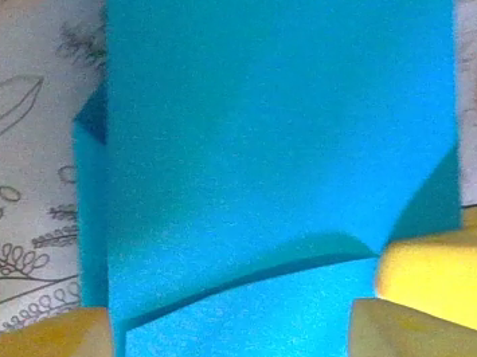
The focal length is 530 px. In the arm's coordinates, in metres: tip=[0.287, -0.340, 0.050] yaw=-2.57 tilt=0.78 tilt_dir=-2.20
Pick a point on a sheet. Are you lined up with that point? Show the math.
Sheet: at (284, 56)
Where the gripper would land if lowered vertically: (155, 284)
Offset right in the image ≈ 0.037 m
Offset up in the image ≈ 0.046 m
Image right, in the arm's axes = (cos(yaw), sin(yaw)) = (cos(-2.57), sin(-2.57)) = (-0.841, -0.541)
Image up, in the arm's axes = (-sin(yaw), cos(yaw)) = (0.541, -0.841)
Move = offset right × image right + offset up × image up = 0.037 × (-0.841, -0.541) + 0.046 × (0.541, -0.841) = (-0.006, -0.059) m
Goal = tip + move = (0.287, -0.340) + (-0.006, -0.059) = (0.281, -0.399) m
Distance to move = √((-0.006)² + (-0.059)²) = 0.059 m
Lined up (within 0.02 m)? 0.059 ≥ 0.02, so no
